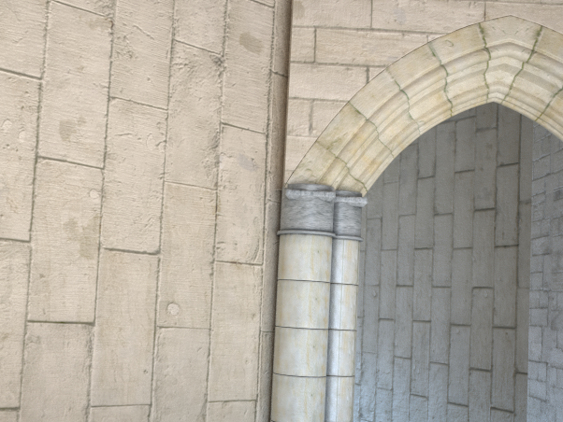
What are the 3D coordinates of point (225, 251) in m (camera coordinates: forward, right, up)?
(4.05, -0.27, -0.20)

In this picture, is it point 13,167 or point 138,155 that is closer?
point 13,167

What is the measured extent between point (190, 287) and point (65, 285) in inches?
26.4

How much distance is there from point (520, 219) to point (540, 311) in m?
0.80

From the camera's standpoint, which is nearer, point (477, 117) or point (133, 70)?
point (133, 70)

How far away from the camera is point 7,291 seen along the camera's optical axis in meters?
3.21

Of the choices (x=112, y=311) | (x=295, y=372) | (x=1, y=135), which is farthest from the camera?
(x=295, y=372)

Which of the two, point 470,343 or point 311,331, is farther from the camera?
point 470,343

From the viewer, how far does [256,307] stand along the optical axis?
4177 millimetres

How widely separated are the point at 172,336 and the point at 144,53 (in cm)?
131

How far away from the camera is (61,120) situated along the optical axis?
3429 millimetres

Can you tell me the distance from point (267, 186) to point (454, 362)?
12.3 feet

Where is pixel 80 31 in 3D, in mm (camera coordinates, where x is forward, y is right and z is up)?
(3521, -863, 776)

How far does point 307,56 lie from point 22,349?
204 cm

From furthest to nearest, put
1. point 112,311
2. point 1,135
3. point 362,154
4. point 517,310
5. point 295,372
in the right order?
1. point 517,310
2. point 362,154
3. point 295,372
4. point 112,311
5. point 1,135

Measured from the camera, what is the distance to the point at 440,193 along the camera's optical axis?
25.4 feet

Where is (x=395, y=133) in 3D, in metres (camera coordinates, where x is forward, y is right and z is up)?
(4.40, 0.59, 0.40)

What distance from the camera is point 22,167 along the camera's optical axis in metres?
3.29

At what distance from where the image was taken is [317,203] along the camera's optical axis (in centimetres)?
411

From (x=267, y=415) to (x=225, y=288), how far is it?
2.34ft

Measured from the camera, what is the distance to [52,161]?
134 inches

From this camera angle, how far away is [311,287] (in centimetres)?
406

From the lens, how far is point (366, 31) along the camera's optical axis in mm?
4281
